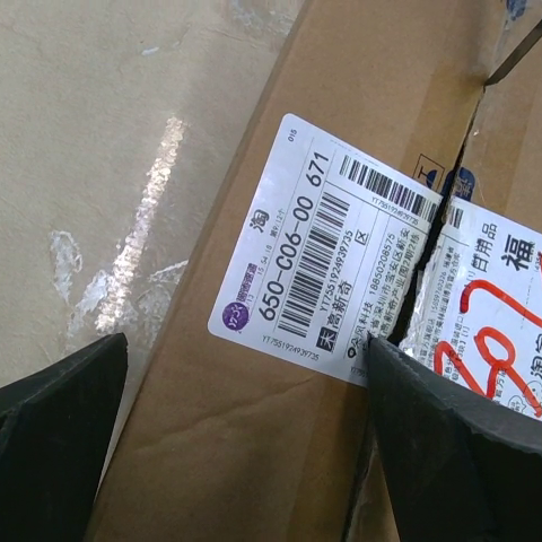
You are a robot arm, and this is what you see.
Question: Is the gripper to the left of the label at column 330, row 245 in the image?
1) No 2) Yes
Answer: 2

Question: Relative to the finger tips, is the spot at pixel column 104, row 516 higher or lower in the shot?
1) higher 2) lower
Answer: 2

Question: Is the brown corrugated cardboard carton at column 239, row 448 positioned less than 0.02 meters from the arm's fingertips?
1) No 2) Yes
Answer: 1

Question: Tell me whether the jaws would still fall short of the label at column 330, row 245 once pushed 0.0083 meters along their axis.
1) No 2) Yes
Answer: 2

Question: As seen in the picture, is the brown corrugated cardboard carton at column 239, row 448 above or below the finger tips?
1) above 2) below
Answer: 2

